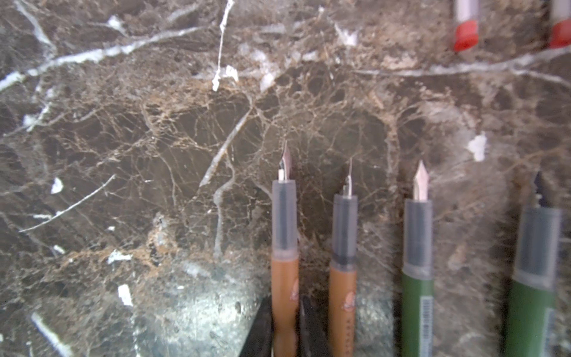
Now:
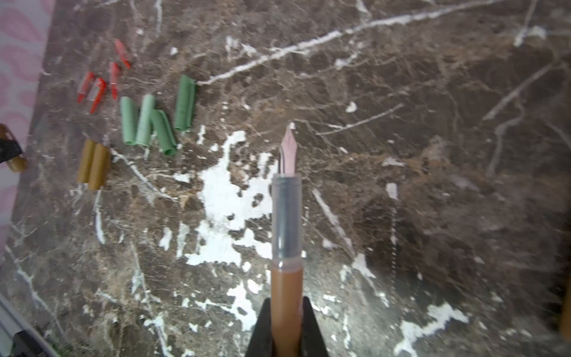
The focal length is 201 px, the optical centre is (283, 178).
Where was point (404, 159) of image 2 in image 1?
[130, 250]
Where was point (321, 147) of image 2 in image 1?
[30, 249]
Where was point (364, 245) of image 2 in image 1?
out of view
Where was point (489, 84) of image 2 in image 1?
[198, 140]
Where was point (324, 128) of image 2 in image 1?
[29, 221]
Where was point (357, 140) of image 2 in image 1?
[72, 232]
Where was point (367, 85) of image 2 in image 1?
[70, 152]
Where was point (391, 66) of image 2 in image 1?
[93, 122]
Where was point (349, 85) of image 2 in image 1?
[47, 153]
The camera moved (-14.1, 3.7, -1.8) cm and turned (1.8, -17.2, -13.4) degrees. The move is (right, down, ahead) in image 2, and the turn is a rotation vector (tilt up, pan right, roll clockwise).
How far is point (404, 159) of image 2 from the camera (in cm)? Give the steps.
Match in image 1: (130, 250)
Lens distortion: small
With the camera's turn undone = (130, 250) rotated by (-1.8, 17.2, 13.4) degrees = (198, 219)
Shift in x = 198 - 404 = -206 px
Pixels from centre = 198 - 283 = -85 px
Depth = (focal length * move right - pixels from centre * move ahead) / shift = (201 * (-14.1) - (-85) * (-1.8)) / (-206) = (-2834.1 - 153) / (-206) = -2987.1 / (-206) = 14.5 cm
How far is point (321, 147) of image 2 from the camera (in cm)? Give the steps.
Match in image 1: (30, 249)
Lens distortion: small
With the camera's turn undone = (30, 249) rotated by (-1.8, 17.2, 13.4) degrees = (138, 197)
Shift in x = 138 - 321 = -183 px
Pixels from centre = 138 - 283 = -145 px
Depth = (focal length * move right - pixels from centre * move ahead) / shift = (201 * (-14.1) - (-145) * (-1.8)) / (-183) = (-2834.1 - 261) / (-183) = -3095.1 / (-183) = 16.9 cm
